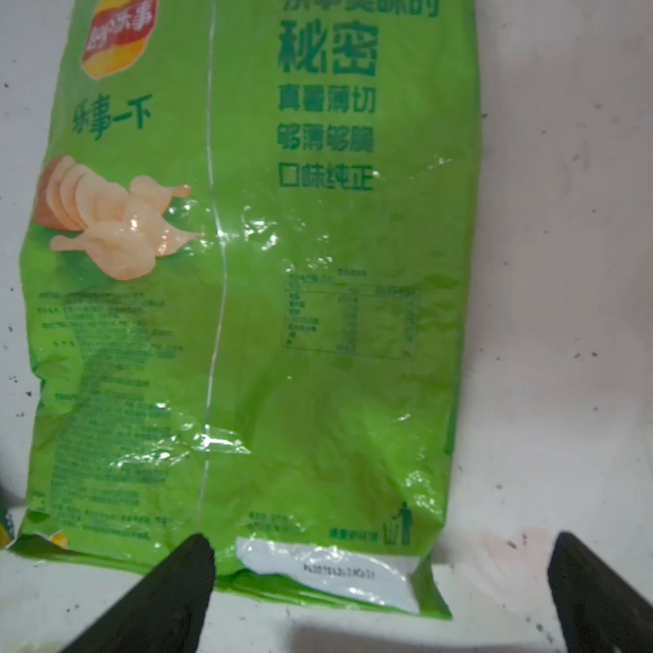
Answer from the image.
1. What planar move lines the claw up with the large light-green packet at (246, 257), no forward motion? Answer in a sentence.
Jog 0.047 m to the left and 0.054 m up.
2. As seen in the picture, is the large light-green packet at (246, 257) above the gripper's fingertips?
Yes.
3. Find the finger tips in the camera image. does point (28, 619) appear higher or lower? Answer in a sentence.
Point (28, 619) is lower in the camera image.
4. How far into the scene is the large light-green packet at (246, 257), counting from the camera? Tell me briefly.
0.134 m, roughly.
